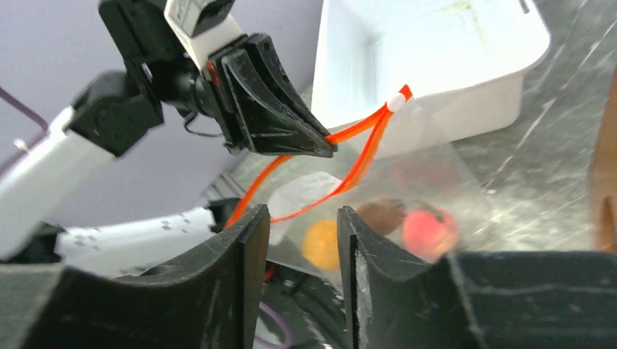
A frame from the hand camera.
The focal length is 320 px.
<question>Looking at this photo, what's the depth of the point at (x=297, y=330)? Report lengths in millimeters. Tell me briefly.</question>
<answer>Along the camera's viewing axis, the point at (x=297, y=330) is 480 mm out.</answer>
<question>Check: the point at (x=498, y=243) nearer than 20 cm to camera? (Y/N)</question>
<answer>N</answer>
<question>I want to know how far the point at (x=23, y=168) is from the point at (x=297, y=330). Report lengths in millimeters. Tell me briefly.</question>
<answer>Going straight from the point at (x=23, y=168) to the point at (x=297, y=330) covers 398 mm.</answer>
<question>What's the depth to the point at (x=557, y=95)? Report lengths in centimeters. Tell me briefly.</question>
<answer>The point at (x=557, y=95) has a depth from the camera of 46.6 cm.</answer>
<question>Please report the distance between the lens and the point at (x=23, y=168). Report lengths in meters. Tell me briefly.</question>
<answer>The depth of the point at (x=23, y=168) is 0.310 m.</answer>
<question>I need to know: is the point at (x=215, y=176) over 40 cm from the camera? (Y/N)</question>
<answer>Y</answer>
